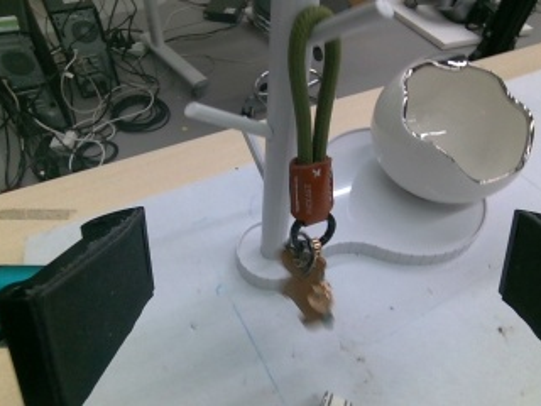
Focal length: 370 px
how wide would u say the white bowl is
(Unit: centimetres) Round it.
12 cm
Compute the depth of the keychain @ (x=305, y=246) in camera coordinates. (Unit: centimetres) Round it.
20 cm
